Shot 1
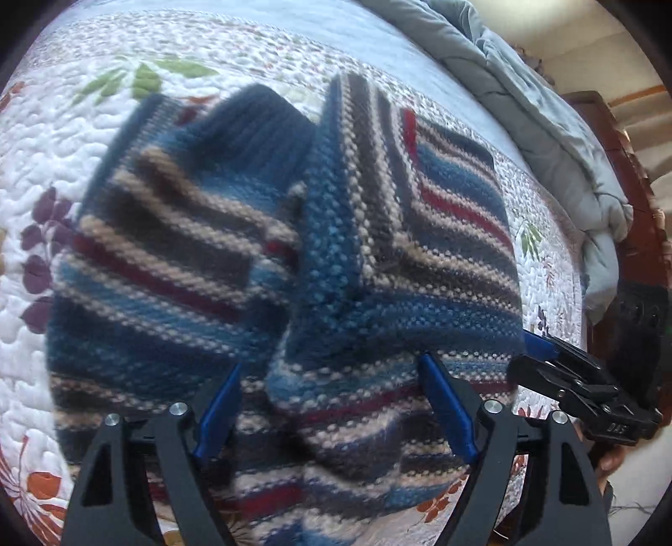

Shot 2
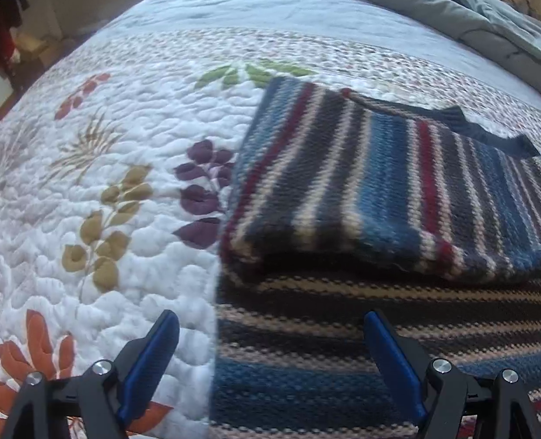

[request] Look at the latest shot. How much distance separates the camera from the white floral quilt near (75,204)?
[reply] The white floral quilt near (75,204) sits 16.9 cm from the camera.
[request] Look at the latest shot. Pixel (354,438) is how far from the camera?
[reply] Looking through the camera, pixel (354,438) is about 9.4 cm away.
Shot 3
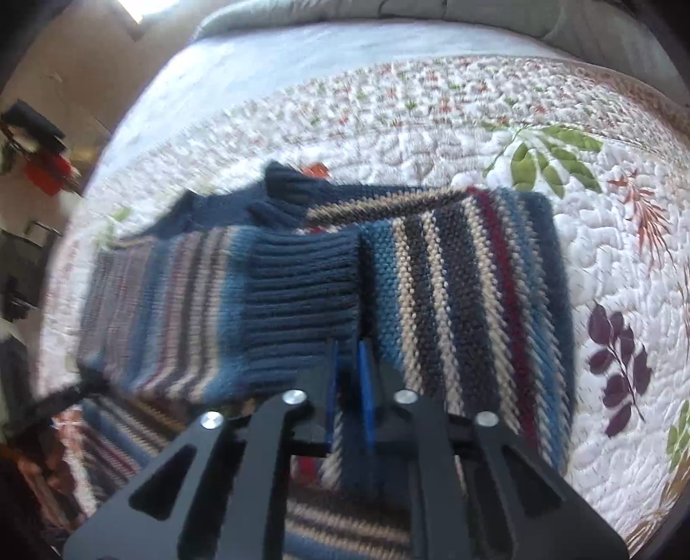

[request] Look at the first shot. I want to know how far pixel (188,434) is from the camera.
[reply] The image puts pixel (188,434) at a depth of 6.1 cm.
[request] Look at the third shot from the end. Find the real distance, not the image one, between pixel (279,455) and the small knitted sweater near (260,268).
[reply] The segment joining pixel (279,455) and the small knitted sweater near (260,268) has a length of 8.6 cm.
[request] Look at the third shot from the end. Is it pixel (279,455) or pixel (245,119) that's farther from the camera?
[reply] Of pixel (279,455) and pixel (245,119), the more remote from the camera is pixel (245,119).
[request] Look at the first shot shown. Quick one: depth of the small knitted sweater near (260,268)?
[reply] Looking through the camera, the small knitted sweater near (260,268) is about 11.9 cm away.
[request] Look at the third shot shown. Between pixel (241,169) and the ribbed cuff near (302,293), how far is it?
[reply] The distance separating the ribbed cuff near (302,293) and pixel (241,169) is roughly 18.8 cm.
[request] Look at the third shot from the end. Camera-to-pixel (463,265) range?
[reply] The distance between the camera and pixel (463,265) comes out to 12.2 cm.
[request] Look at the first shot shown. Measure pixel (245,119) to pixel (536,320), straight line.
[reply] Measured point to point, pixel (245,119) and pixel (536,320) are 46.8 cm apart.
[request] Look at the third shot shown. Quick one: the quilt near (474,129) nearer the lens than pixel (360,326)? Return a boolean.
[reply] False
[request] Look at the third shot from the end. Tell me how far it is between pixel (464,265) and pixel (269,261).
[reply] A string stretched from pixel (464,265) to pixel (269,261) would measure 9.8 cm.
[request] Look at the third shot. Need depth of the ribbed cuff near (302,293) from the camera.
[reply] The distance between the camera and the ribbed cuff near (302,293) comes out to 14.4 cm.
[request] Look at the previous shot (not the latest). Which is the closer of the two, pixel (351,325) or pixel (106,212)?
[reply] In the depth comparison of pixel (351,325) and pixel (106,212), the closer one is pixel (351,325).
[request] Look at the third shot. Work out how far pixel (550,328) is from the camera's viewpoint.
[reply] The z-distance from the camera to pixel (550,328) is 9.6 cm.
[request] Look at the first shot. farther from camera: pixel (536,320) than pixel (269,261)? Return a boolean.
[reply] True
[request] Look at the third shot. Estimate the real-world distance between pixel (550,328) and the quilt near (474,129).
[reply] Measured in 3D, the distance from pixel (550,328) to the quilt near (474,129) is 17.6 cm.
